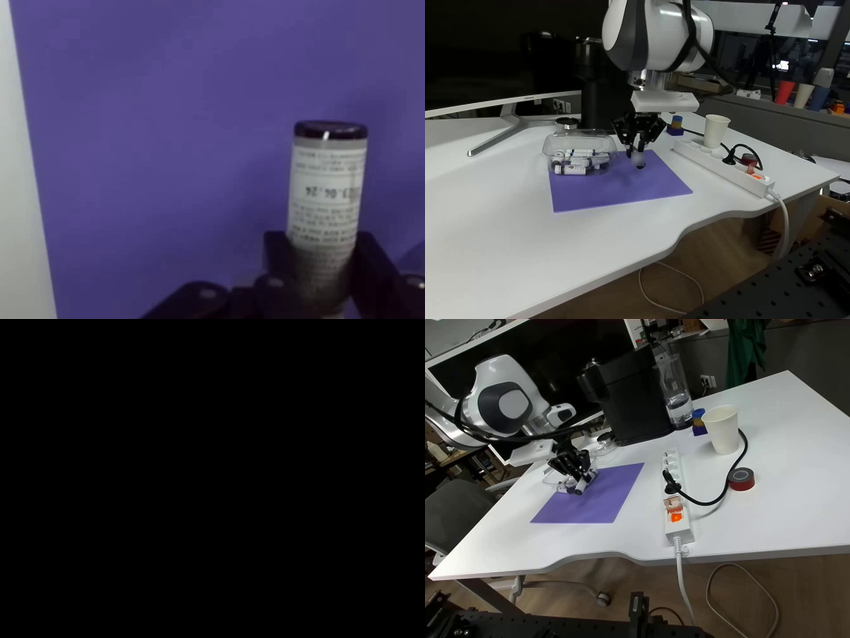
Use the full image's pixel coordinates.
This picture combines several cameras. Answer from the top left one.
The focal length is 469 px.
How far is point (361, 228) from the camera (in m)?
0.229
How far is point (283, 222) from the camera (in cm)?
22.7
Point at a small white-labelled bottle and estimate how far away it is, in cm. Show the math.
Pixel: (328, 182)
Endpoints: (286, 227), (356, 234)
Apparent size = √((356 - 286)² + (234 - 227)²) = 70 px
Real size ≈ 2.3 cm
Distance = focal length × real size / apparent size = 469 × 2.3 / 70 = 15.4 cm
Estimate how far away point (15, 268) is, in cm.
23.9
